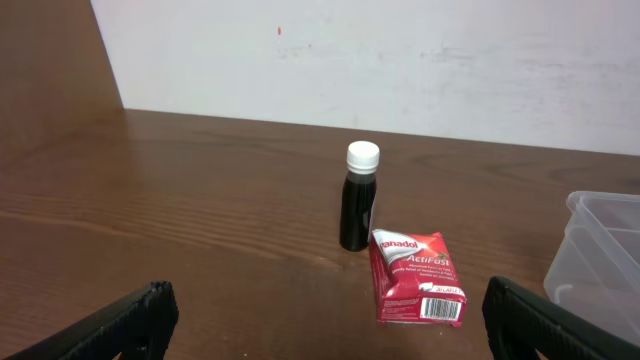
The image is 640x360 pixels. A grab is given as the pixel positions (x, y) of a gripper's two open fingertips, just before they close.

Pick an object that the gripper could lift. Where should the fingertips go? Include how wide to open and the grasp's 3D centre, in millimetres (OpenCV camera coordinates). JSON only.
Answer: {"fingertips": [[329, 182], [394, 180]], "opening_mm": 63, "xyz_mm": [38, 0, 308]}

